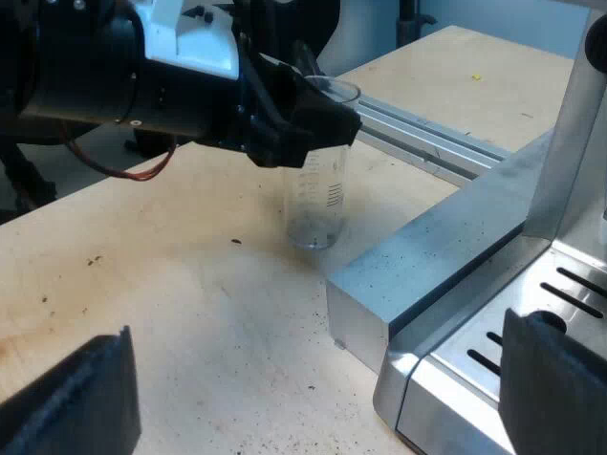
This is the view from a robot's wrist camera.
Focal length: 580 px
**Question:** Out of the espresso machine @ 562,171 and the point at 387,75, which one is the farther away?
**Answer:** the point at 387,75

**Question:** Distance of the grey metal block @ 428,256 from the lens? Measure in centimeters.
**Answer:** ~34.0 centimeters

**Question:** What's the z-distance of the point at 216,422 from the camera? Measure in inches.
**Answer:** ~12.7 inches

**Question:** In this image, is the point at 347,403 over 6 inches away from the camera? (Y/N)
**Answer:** Y

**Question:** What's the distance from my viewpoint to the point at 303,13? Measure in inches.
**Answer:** ~42.7 inches

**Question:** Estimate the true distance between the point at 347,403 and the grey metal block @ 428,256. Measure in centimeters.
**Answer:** ~9.6 centimeters

